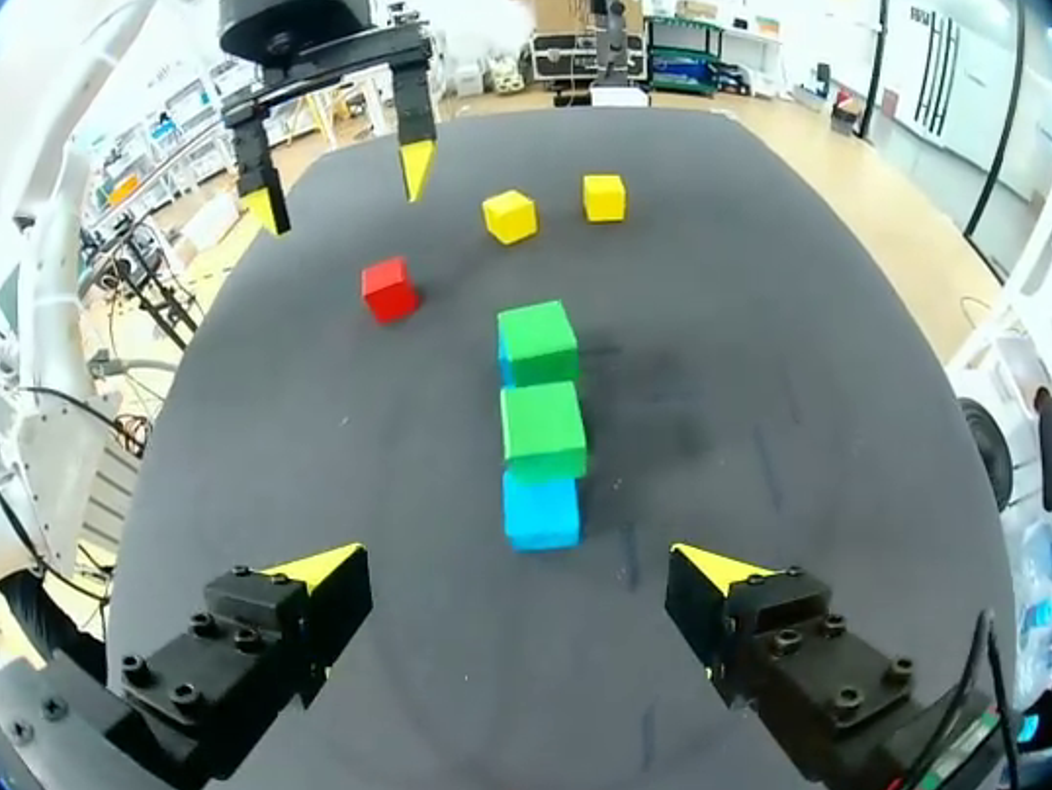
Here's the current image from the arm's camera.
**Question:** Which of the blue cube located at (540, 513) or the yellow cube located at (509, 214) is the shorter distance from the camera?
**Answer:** the blue cube

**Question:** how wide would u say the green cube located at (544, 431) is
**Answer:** 3.0 centimetres

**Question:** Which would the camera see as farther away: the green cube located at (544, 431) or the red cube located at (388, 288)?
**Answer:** the red cube

